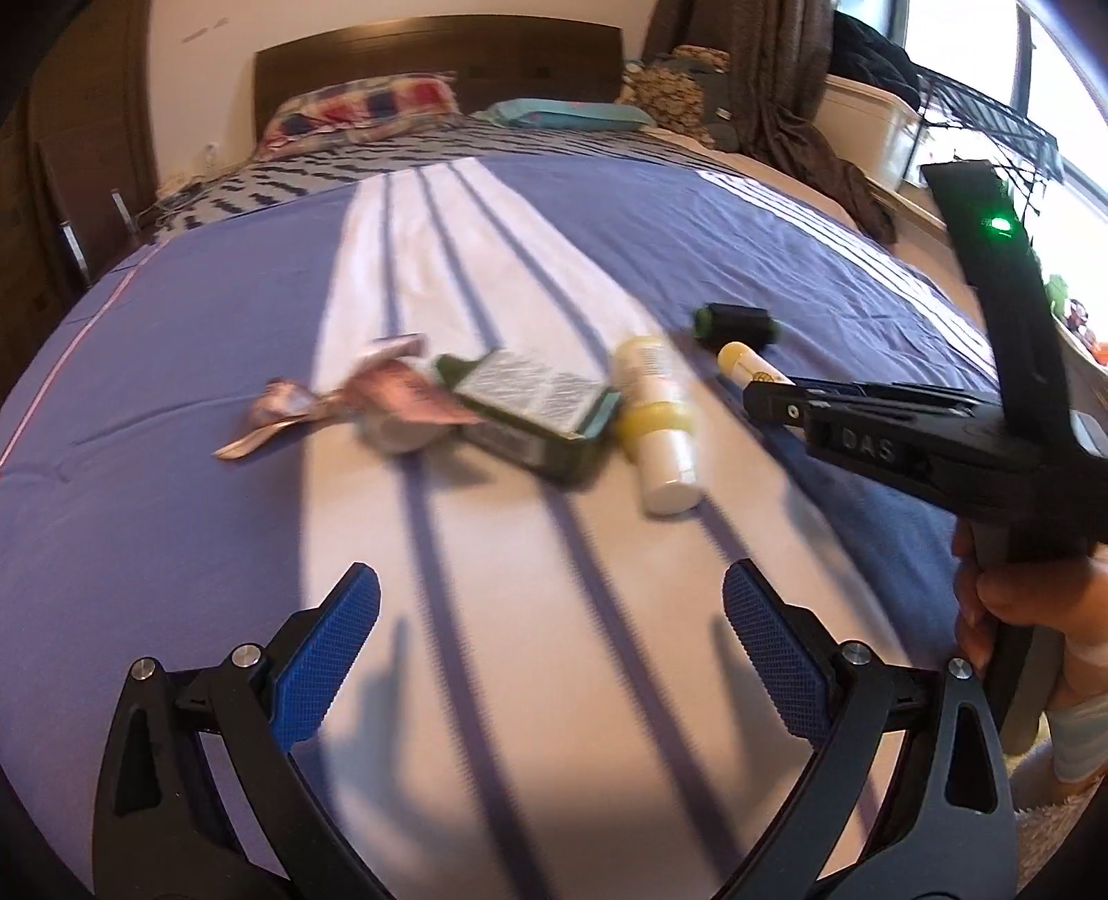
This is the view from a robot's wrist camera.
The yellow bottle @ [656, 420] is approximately 3.1 cm in width.
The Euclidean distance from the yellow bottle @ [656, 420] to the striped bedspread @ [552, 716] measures 11.2 cm.
